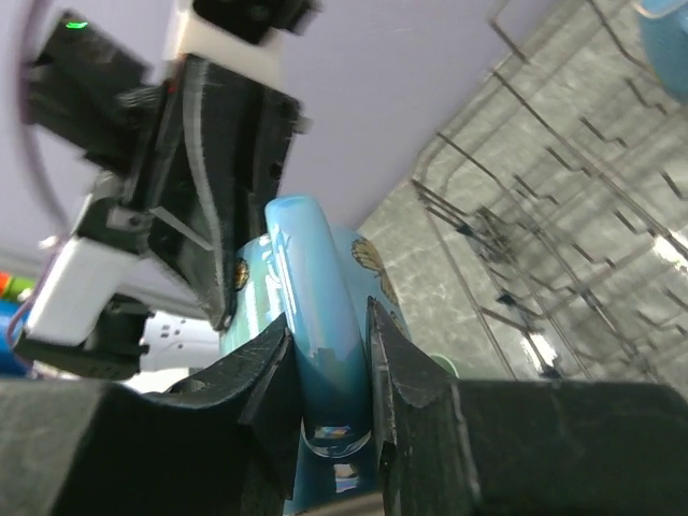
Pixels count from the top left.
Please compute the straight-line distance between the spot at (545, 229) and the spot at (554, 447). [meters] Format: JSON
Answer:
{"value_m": 0.545}
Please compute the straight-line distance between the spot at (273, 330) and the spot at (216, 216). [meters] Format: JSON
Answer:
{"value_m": 0.090}
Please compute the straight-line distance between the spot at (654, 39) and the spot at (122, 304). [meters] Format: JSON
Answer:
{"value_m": 0.612}
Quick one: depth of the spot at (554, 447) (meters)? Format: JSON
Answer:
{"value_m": 0.030}
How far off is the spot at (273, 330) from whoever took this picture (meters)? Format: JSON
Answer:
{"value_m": 0.111}
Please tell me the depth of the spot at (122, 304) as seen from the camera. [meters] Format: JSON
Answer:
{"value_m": 0.501}
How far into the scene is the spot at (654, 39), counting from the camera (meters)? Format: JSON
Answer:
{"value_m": 0.371}
